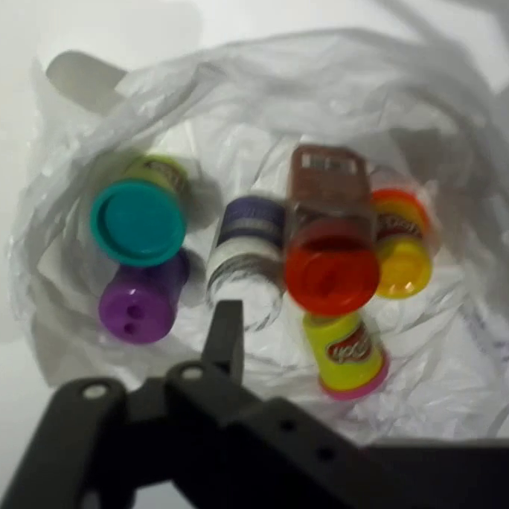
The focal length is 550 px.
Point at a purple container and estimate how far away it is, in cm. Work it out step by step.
Position in the image: (142, 292)
Edge pixels: (110, 282), (177, 304)
Size in the image = sqrt((177 - 110)**2 + (304 - 282)**2) = 71 px
True size ~ 4.1 cm
Distance from the camera = focal length * true size / size in the image = 550 * 4.1 / 71 = 31.8 cm
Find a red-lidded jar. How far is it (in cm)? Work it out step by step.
Position in the image: (331, 264)
Edge pixels: (288, 230), (373, 230)
Size in the image = 373 - 288 = 85 px
True size ~ 4.0 cm
Distance from the camera = focal length * true size / size in the image = 550 * 4.0 / 85 = 25.9 cm
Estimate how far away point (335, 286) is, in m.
0.247
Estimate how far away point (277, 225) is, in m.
0.291
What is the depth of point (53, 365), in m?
0.302
